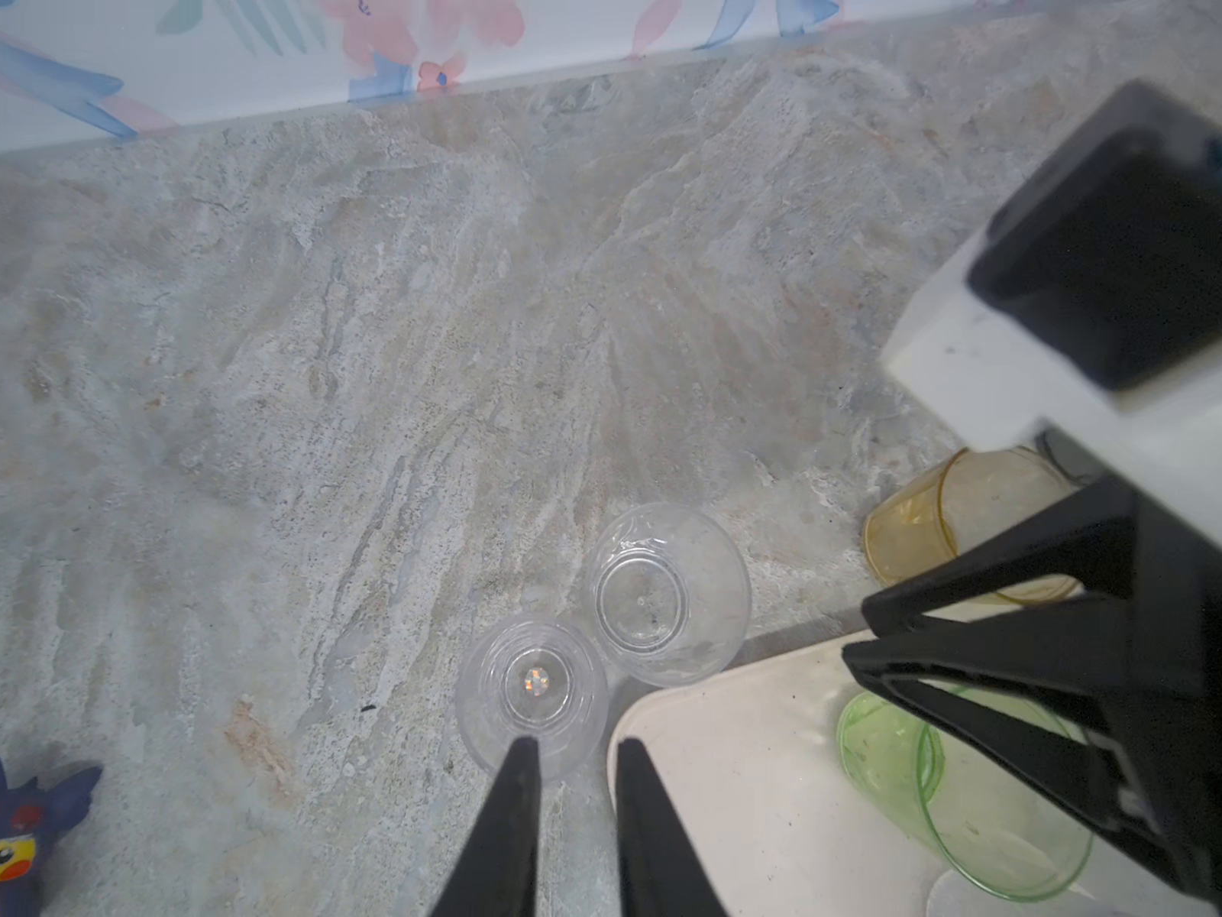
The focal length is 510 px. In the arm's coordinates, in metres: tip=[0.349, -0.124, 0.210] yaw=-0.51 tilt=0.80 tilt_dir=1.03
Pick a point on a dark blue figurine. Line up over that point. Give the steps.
Dark blue figurine: pixel (11, 829)
Spot straight below the gripper: (564, 696)
Error right in the image: about -0.249 m
Error up in the image: about -0.049 m
Image right, in the arm's axes = (cos(yaw), sin(yaw)) = (cos(-0.51), sin(-0.51)) = (0.873, -0.488)
Image up, in the arm's axes = (-sin(yaw), cos(yaw)) = (0.488, 0.873)
Move = error right * image right + error up * image up = -0.249 * (0.873, -0.488) + (-0.049) * (0.488, 0.873) = (-0.241, 0.079) m
Target = tip + move = (0.349, -0.124) + (-0.241, 0.079) = (0.108, -0.045) m
Length of the move = sqrt((-0.241)^2 + 0.079^2) = 0.254 m
Lined up to begin with (within 0.02 m)? 0.254 >= 0.02, so no
